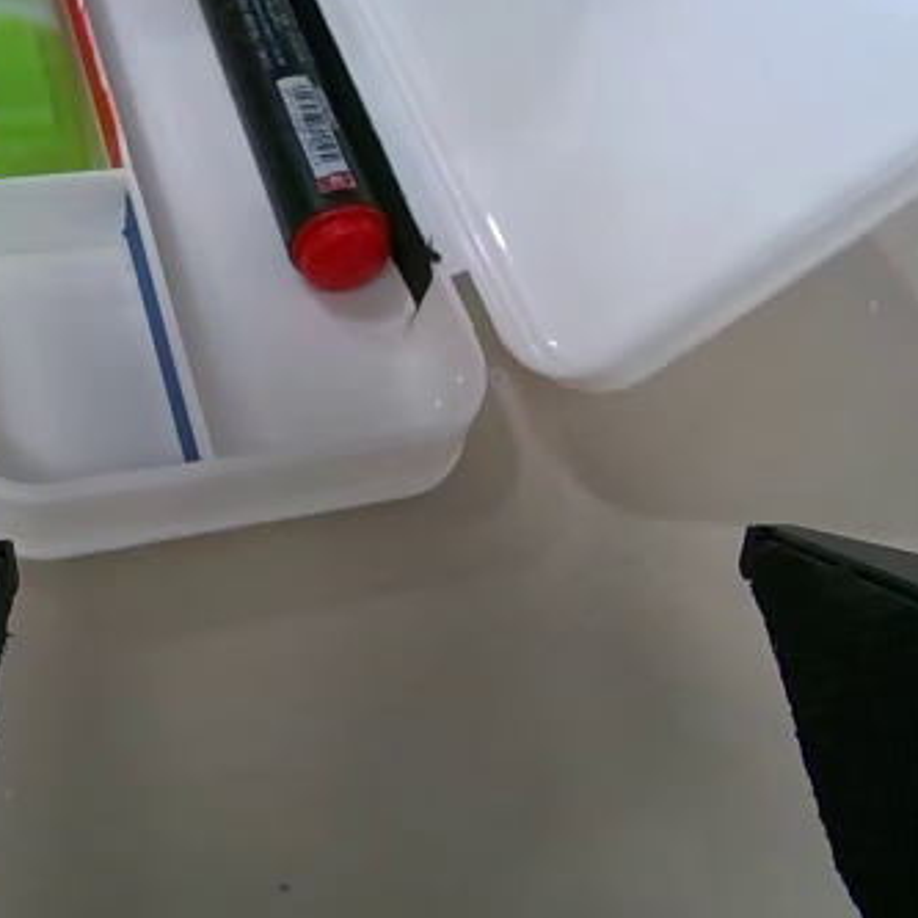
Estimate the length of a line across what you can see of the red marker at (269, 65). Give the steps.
True size: about 1.5 cm
Edges: (230, 79), (310, 51)
Apparent size = sqrt((310 - 230)^2 + (79 - 51)^2) = 85 px
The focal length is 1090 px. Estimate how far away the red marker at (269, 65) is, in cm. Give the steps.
Depth = focal length * true size / apparent size = 1090 * 1.5 / 85 = 19.2 cm
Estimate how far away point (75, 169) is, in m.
0.182
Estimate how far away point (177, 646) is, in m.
0.158
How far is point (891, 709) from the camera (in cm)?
7.8
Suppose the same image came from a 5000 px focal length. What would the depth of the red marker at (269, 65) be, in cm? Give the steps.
Depth = focal length * true size / apparent size = 5000 * 1.5 / 85 = 88.2 cm
